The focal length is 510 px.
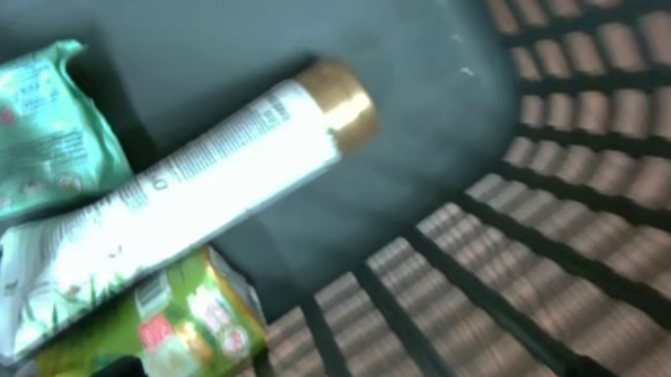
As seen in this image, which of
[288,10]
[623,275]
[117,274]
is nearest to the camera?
[623,275]

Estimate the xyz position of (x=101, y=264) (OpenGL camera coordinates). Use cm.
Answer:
(-11.1, -3.6, -24.3)

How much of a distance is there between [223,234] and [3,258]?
0.363ft

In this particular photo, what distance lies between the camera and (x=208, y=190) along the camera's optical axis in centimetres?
24.6

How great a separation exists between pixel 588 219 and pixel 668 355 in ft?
0.27

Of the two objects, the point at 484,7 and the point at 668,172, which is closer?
the point at 668,172

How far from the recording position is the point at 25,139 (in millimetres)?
248

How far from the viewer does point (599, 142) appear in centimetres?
25.3

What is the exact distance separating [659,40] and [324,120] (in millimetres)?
148

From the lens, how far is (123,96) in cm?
27.8

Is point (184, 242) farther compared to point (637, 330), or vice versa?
point (184, 242)

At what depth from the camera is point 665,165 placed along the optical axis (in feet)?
0.71

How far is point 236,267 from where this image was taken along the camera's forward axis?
1.003 feet

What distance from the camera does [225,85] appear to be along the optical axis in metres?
0.29

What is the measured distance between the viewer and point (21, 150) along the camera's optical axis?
0.25 m

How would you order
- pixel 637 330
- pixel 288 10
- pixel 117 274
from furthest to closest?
pixel 288 10, pixel 117 274, pixel 637 330

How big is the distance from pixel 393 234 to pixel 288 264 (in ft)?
0.22

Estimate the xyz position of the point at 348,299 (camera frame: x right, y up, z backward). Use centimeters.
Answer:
(0.7, -6.1, -27.9)

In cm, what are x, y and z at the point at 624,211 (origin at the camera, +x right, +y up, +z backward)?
(12.6, -1.0, -21.9)

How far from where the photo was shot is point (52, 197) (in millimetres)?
263

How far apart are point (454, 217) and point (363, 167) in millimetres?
62

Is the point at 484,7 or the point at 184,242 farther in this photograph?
the point at 484,7

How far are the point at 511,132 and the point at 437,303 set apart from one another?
0.13 m
